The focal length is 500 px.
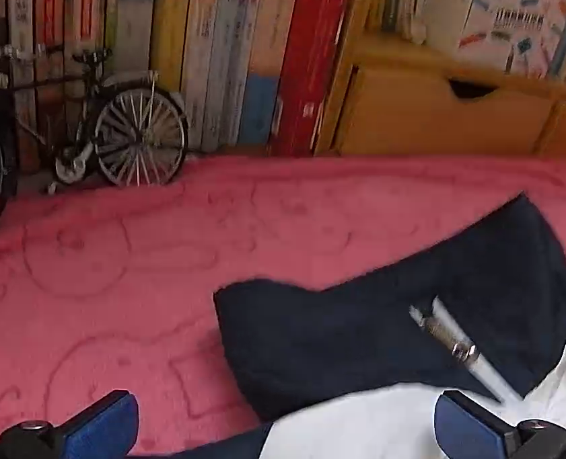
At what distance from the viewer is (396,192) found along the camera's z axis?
1.136ft

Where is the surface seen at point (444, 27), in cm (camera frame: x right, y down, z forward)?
(12.5, -16.1, 36.1)

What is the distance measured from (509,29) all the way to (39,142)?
0.351 m

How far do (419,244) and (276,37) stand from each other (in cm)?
16.3

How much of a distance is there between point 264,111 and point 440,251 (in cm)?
15.1

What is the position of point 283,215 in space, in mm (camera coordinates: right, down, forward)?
(0, -9, 301)

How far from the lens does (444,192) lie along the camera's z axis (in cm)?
36.2

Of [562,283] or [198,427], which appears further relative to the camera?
[562,283]

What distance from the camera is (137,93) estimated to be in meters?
0.287

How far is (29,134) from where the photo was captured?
0.830 feet

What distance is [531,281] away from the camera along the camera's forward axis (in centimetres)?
23.1

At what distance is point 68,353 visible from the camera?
0.195m

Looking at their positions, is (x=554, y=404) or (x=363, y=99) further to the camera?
(x=363, y=99)

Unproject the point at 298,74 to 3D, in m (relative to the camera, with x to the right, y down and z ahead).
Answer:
(0.010, -0.103, 0.324)

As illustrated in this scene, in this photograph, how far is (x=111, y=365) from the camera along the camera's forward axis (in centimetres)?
19.6

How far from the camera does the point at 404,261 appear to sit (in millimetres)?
275

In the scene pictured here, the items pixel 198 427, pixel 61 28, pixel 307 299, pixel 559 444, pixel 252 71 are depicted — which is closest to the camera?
pixel 559 444

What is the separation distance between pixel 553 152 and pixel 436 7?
0.204 m

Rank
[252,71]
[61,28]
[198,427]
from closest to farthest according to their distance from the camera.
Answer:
[198,427] < [61,28] < [252,71]

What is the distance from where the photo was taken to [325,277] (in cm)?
27.0

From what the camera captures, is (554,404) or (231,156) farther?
(231,156)

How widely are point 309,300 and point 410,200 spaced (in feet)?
0.524

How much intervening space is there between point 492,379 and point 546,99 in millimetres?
318
